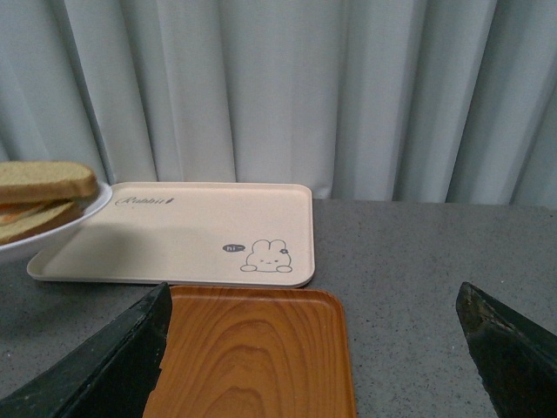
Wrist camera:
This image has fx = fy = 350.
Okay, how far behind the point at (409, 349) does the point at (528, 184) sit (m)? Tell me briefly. The point at (528, 184) is farther by 0.258 meters.
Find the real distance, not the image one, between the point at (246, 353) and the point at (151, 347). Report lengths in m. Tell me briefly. It comes to 0.287 meters.
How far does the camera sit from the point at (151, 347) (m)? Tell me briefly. Its depth is about 0.086 meters.
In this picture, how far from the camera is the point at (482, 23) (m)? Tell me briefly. 0.482 meters from the camera.
